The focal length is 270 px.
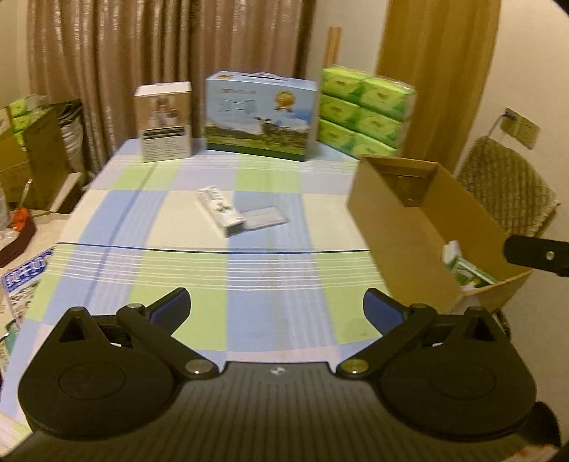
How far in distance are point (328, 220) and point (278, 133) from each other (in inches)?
10.80

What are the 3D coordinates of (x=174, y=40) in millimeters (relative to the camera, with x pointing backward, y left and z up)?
(-1090, 553, 992)

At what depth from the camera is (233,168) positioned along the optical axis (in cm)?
63.7

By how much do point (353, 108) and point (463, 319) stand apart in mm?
716

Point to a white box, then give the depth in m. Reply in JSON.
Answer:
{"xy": [165, 120], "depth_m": 0.563}

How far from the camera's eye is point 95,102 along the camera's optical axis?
1.18 m

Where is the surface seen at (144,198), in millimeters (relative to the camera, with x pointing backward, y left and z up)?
(-511, 280, 58)

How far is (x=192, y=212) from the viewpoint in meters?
0.50

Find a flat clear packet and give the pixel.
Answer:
[265,218]

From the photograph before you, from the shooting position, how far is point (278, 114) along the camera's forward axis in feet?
2.03

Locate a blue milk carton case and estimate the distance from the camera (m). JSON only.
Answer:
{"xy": [261, 115], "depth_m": 0.623}

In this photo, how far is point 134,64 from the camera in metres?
1.14

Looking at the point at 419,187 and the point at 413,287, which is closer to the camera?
the point at 413,287

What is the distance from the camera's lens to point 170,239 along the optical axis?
17.20 inches

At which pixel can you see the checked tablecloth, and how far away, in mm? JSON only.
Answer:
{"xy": [249, 284], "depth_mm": 390}

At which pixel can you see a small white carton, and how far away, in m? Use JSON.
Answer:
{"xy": [221, 211], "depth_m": 0.470}

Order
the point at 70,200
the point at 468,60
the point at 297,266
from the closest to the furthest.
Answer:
the point at 297,266
the point at 468,60
the point at 70,200

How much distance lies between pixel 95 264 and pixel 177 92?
1.360ft

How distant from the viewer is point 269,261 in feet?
1.41

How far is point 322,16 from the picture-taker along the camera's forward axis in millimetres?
1005

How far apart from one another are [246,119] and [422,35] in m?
0.62

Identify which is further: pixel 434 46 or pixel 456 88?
pixel 456 88

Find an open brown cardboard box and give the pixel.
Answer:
[420,227]
